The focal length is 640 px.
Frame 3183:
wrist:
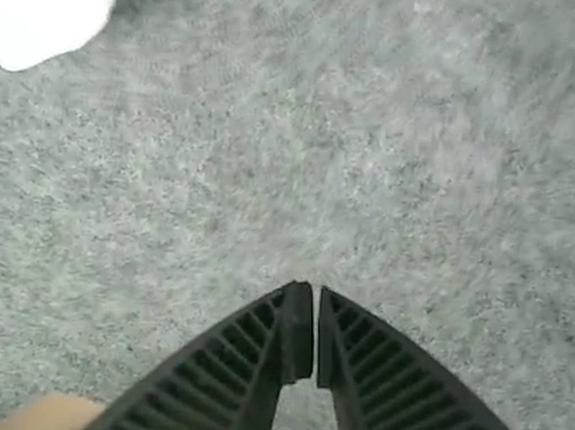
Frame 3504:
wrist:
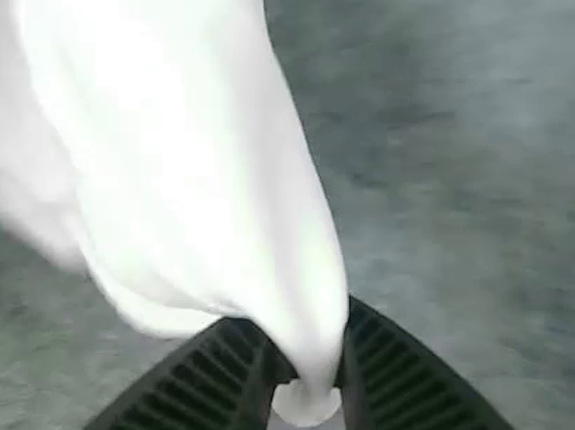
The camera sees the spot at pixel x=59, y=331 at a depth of 276 mm.
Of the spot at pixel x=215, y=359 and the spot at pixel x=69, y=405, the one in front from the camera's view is the spot at pixel x=215, y=359.
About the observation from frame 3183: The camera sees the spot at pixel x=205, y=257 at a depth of 239 mm.
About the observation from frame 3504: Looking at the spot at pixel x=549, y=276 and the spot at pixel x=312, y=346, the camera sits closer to the spot at pixel x=312, y=346.
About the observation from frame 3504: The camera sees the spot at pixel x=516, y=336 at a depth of 298 mm.
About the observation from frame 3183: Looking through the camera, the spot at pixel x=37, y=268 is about 246 mm away.
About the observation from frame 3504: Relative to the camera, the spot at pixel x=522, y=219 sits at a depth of 291 mm.
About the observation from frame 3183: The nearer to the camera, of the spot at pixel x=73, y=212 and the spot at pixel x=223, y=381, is the spot at pixel x=223, y=381.
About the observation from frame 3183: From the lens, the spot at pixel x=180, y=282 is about 244 mm away.
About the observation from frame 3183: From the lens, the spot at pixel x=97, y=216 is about 235 mm away.
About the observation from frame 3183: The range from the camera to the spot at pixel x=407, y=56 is 201 mm.
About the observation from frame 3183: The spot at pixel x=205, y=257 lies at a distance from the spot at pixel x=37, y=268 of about 63 mm.
